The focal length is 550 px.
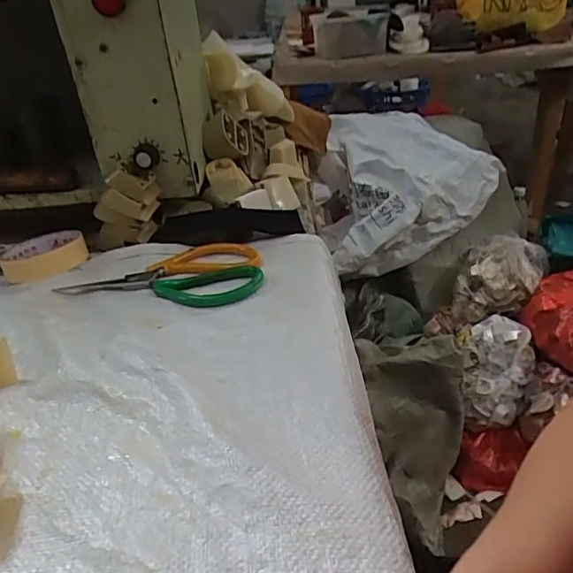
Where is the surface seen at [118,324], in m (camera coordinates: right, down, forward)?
(-0.142, 0.032, 0.461)

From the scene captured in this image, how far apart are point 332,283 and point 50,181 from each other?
1.106 ft

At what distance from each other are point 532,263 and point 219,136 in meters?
0.889

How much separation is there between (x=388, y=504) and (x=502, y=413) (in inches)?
34.79

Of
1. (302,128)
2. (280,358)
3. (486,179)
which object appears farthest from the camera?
(486,179)

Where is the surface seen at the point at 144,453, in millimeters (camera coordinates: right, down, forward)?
(-90, 106, 346)

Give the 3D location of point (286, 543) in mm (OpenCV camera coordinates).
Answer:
(0, 133, 282)

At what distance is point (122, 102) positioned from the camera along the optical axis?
1.850ft

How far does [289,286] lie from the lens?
0.505 m

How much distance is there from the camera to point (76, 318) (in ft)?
1.565

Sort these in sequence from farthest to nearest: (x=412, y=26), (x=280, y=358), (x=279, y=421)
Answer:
(x=412, y=26)
(x=280, y=358)
(x=279, y=421)

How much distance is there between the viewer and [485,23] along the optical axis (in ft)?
5.003

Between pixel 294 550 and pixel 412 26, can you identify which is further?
pixel 412 26

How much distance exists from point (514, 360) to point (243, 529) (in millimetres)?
960

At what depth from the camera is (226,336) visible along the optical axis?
0.441 metres

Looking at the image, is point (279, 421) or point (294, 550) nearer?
point (294, 550)

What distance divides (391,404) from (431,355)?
4.59 inches

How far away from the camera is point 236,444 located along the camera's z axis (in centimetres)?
33.2

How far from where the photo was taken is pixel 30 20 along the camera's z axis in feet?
1.785

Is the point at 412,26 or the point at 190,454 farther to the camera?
the point at 412,26

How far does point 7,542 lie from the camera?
0.301 metres

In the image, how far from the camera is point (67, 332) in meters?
0.453

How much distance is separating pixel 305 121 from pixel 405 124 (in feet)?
2.151
